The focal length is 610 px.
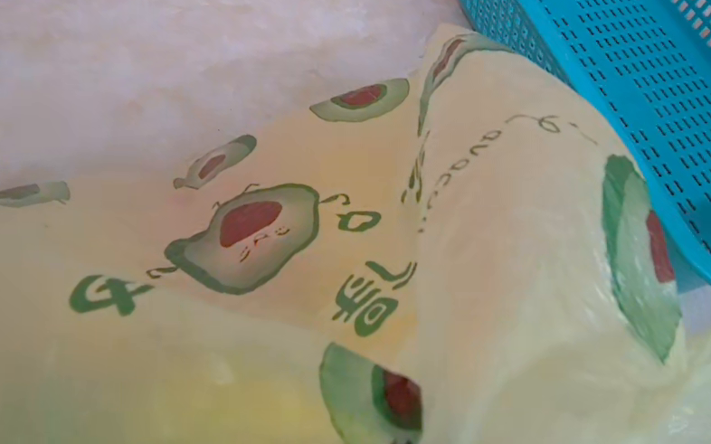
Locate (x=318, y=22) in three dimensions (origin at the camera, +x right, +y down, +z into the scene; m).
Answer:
(-0.029, -0.150, 0.472)

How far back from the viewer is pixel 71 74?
0.422 metres

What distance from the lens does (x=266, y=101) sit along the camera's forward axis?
1.406 feet

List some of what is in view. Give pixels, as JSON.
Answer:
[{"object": "plastic bag", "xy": [29, 396]}]

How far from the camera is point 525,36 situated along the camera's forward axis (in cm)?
38.5

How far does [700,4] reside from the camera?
1.598 ft

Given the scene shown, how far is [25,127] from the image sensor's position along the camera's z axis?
399 mm

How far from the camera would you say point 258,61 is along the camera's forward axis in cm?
44.6

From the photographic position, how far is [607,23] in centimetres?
50.2

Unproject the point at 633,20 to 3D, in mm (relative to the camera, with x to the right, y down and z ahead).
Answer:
(251, -170, 508)

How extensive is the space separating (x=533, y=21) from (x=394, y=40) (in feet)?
0.489

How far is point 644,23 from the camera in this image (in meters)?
0.508
